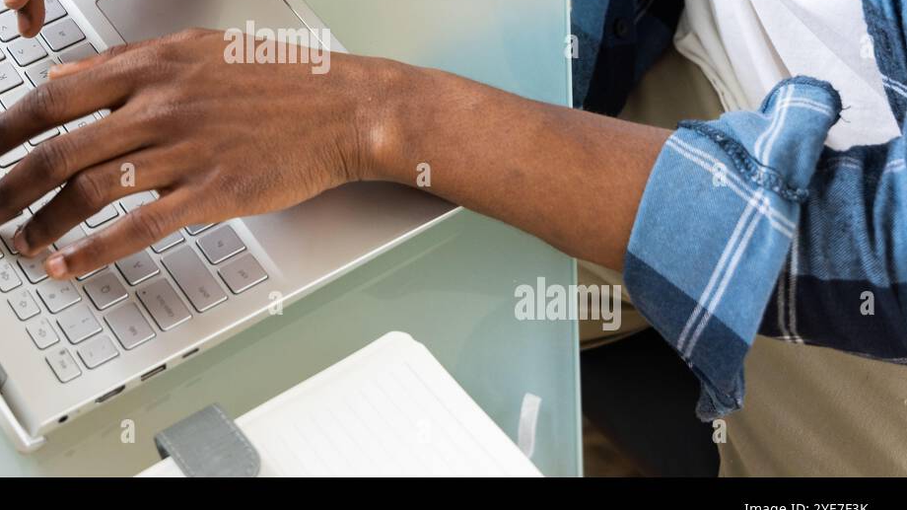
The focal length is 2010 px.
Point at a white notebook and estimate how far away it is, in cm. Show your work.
Pixel: (379, 424)
Opposite edges: (144, 474), (494, 424)
Apparent span = sqrt((494 - 144)**2 + (474 - 424)**2) = 354 px
Actual span ~ 17.9 cm
Distance = focal length * actual span / apparent span = 2010 * 17.9 / 354 = 101.6 cm
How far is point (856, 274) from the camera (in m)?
1.067
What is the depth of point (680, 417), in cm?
136.0
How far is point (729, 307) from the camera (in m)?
1.069
